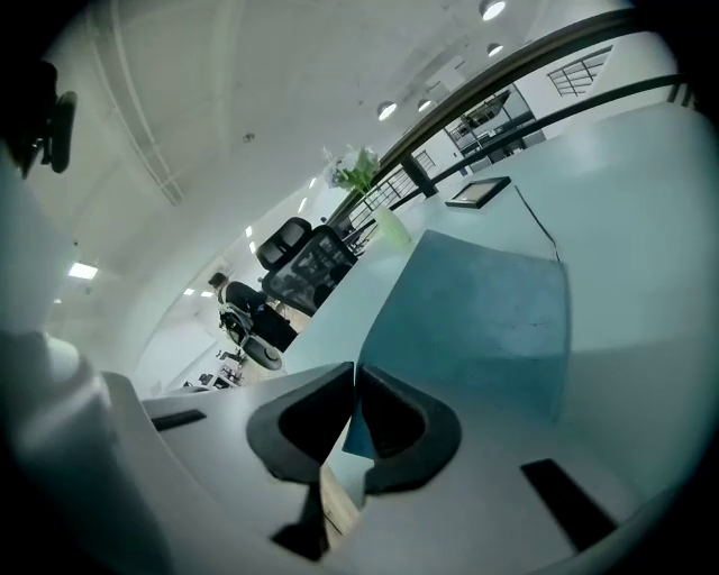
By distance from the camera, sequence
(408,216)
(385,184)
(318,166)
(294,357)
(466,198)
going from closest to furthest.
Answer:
(466,198), (294,357), (408,216), (318,166), (385,184)

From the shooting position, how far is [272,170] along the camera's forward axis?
2.615 meters

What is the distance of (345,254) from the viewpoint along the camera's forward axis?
952mm

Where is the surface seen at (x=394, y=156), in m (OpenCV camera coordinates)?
(0.141, -0.546, 0.643)

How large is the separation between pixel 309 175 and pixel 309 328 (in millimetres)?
3552

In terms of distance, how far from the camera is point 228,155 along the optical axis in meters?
2.047

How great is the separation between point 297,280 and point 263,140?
10.878 feet

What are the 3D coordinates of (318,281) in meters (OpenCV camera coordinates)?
(-0.228, 0.000, 0.868)

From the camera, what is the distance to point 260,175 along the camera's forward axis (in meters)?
2.511

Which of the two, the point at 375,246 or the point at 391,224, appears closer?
the point at 391,224

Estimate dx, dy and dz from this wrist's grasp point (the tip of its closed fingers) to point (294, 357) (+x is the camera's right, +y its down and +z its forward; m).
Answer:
(-0.187, 0.166, 0.341)

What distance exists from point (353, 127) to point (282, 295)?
14.906 ft

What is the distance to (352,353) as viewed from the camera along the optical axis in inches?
11.00

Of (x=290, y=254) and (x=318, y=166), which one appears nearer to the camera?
(x=290, y=254)

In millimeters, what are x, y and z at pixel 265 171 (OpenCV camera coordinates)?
(-1763, -2009, 2548)

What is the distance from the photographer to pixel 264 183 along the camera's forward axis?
8.534 ft

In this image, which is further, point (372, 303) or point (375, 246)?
point (375, 246)

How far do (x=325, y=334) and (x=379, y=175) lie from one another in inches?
30.28

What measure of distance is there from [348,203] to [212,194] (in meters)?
2.808

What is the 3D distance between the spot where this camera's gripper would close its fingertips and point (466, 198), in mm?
443

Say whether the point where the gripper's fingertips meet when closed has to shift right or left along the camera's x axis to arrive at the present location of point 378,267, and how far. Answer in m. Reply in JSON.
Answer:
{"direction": "right", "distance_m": 0.051}

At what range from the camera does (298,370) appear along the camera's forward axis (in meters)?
0.380

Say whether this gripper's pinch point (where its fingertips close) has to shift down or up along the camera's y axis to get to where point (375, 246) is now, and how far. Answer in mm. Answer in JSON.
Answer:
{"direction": "up", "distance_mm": 190}

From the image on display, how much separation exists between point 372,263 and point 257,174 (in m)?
3.288

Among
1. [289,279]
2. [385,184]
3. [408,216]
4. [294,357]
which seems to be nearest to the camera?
[294,357]

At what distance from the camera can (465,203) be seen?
342mm

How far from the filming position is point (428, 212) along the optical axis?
504mm
